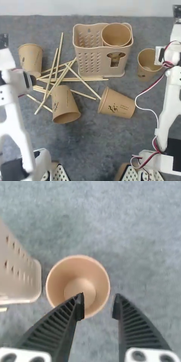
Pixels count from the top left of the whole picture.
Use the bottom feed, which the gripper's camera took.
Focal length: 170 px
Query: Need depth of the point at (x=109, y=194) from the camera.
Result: The depth is 12.9 in.
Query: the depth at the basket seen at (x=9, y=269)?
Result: 7.0 in or so.
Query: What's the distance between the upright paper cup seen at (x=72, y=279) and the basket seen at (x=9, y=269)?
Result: The distance is about 4.7 in.
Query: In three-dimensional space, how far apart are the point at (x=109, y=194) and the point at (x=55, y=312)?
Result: Straight line: 11.3 in.
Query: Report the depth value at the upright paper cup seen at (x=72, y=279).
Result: Close to 11.2 in.
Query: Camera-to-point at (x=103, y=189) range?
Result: About 13.0 in from the camera.
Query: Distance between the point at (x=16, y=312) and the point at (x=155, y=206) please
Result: Around 12.1 in.
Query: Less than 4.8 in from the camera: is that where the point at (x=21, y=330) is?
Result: No
